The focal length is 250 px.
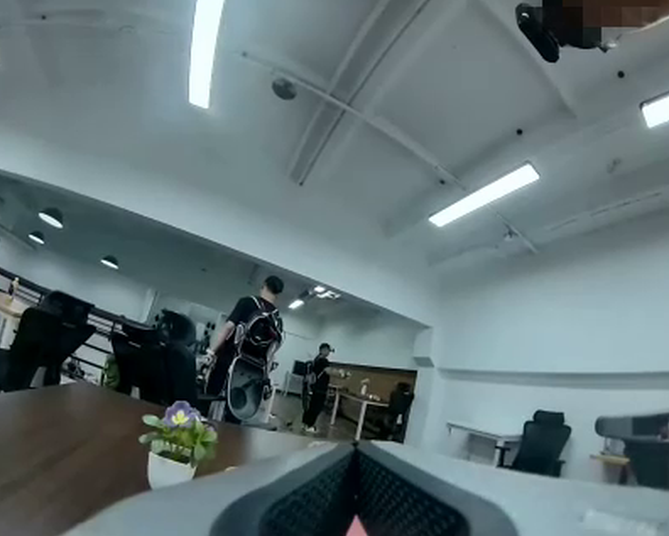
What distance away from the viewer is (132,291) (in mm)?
4812

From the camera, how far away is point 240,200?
10.225 feet

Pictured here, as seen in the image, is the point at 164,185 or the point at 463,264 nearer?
the point at 164,185

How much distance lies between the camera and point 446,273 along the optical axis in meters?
4.093

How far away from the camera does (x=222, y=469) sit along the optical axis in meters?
0.434

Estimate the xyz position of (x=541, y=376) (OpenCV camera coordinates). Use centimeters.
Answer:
(235.6, 114.5, 219.8)

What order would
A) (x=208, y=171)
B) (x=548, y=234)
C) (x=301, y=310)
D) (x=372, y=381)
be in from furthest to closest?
(x=301, y=310)
(x=372, y=381)
(x=208, y=171)
(x=548, y=234)

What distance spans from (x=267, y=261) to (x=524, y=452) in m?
3.569

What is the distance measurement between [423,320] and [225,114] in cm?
388.0

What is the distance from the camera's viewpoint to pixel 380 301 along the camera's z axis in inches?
137.64

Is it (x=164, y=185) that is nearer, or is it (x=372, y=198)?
(x=164, y=185)

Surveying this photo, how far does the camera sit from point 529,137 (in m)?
1.949

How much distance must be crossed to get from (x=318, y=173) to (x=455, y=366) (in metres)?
3.251

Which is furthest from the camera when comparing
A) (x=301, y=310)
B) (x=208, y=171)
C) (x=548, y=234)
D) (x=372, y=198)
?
(x=301, y=310)

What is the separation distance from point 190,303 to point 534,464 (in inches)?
235.94

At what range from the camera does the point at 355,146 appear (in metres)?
2.820

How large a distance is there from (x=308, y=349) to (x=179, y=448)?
5249 mm

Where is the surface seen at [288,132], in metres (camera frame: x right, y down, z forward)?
(-0.551, -1.620, 2.916)

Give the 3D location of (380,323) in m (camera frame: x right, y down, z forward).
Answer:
(0.990, 1.175, 5.228)

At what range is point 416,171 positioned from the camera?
286.2 cm

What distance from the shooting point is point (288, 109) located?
2.611 m

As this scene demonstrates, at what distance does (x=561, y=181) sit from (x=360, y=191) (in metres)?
2.373

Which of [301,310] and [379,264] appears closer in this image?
[379,264]
